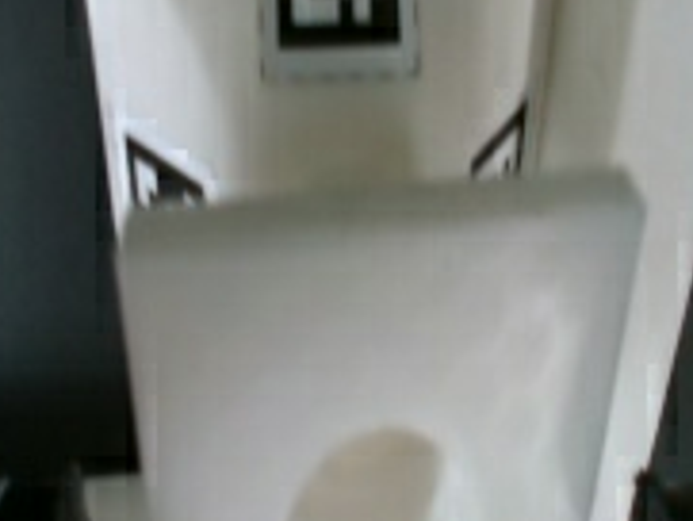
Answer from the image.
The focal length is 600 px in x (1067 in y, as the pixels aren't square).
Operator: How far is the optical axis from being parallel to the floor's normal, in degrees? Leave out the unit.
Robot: 37
